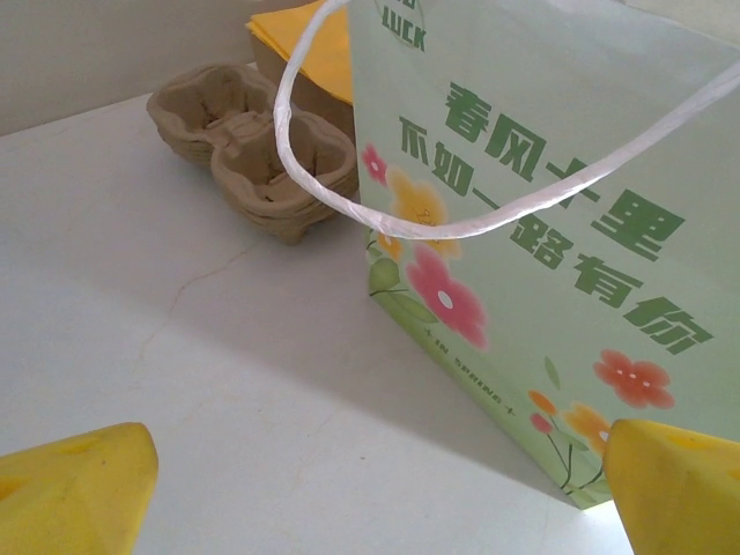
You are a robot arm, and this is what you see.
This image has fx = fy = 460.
Question: From the wrist cam's point of view, where is the looped white handle seen at <347, 208> relative to the gripper's aim, horizontally and vertically?
Answer: 0.7 cm to the left; 4.1 cm up

Question: Relative to the gripper's current aim, how far over and up or down is the brown cardboard cup carrier seen at <260, 150>?
Answer: 9.8 cm to the left; 0.1 cm up

Question: How far in front of the end effector tip, along its axis, is the brown cardboard cup carrier seen at <260, 150>?
Answer: 32.5 cm

Question: Along the tool's pointing axis, how far past the tip is the looped white handle seen at <347, 208>?
Answer: 3.2 cm

